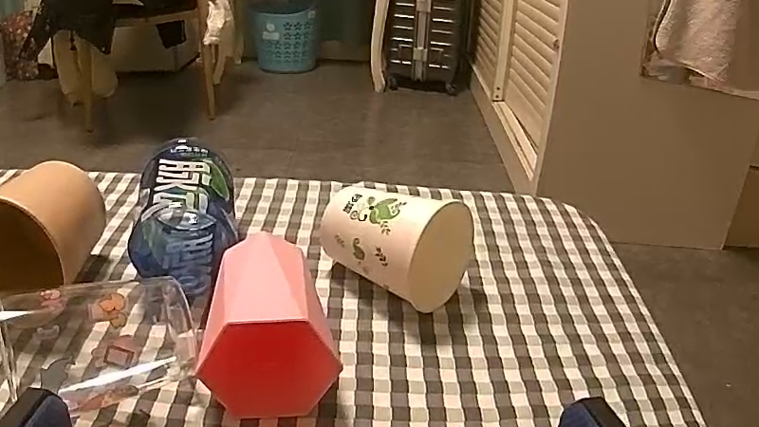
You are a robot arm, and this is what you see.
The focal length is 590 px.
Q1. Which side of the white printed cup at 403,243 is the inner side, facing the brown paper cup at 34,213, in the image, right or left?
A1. Left.

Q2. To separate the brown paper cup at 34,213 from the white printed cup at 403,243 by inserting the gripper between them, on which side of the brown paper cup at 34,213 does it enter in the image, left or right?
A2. Right.

